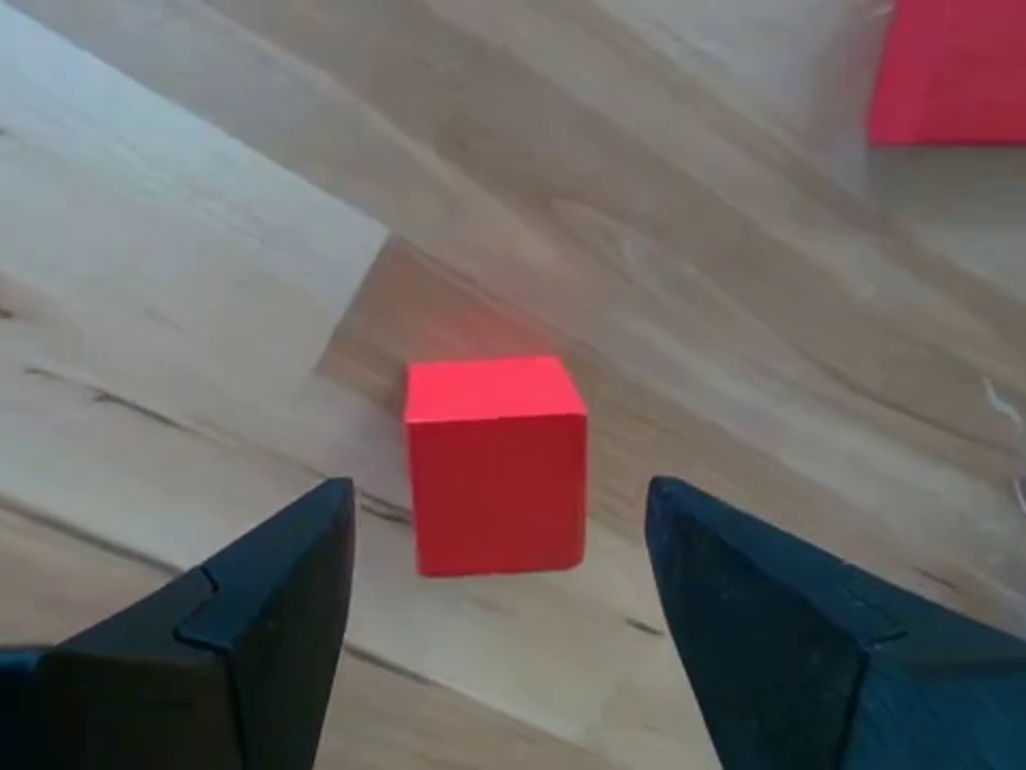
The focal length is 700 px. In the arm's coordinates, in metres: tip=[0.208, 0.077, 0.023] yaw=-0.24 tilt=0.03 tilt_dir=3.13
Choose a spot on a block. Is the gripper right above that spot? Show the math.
Block: pixel (494, 409)
Spot straight below the gripper: (507, 479)
Error right in the picture ≈ -0.002 m
Error up in the picture ≈ 0.012 m
Picture right, in the arm's axes = (cos(yaw), sin(yaw)) = (cos(-0.24), sin(-0.24)) = (0.971, -0.238)
Picture up, in the arm's axes = (-sin(yaw), cos(yaw)) = (0.238, 0.971)
Move = error right * picture right + error up * picture up = -0.002 * (0.971, -0.238) + 0.012 * (0.238, 0.971) = (0.001, 0.012) m
Target = tip + move = (0.208, 0.077) + (0.001, 0.012) = (0.209, 0.089) m
Distance to move = sqrt(0.001^2 + 0.012^2) = 0.012 m
Lined up (within 0.02 m)? 0.012 < 0.02, so yes
